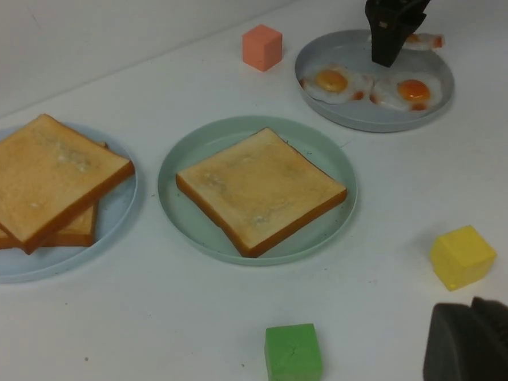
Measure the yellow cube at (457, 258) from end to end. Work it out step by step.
True span ≈ 4.7 cm
Edges: (434, 268), (489, 245)
Span in pixels = √((489 - 434)² + (268 - 245)²) = 60 px
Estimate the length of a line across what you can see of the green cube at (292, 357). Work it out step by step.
True span ≈ 3.6 cm
Edges: (266, 361), (320, 354)
Span in pixels = √((320 - 266)² + (361 - 354)²) = 54 px
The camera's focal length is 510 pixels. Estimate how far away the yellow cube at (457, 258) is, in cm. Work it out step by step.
Depth = focal length · true span / span in pixels = 510 · 4.7 / 60 = 40.0 cm
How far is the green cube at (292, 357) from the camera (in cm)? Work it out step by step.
Depth = focal length · true span / span in pixels = 510 · 3.6 / 54 = 34.0 cm
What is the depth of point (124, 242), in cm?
44.2
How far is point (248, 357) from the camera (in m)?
0.38
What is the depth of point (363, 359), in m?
0.38
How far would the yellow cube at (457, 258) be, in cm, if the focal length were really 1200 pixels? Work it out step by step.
Depth = focal length · true span / span in pixels = 1200 · 4.7 / 60 = 94.0 cm
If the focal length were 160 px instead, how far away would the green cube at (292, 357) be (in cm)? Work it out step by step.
Depth = focal length · true span / span in pixels = 160 · 3.6 / 54 = 10.7 cm
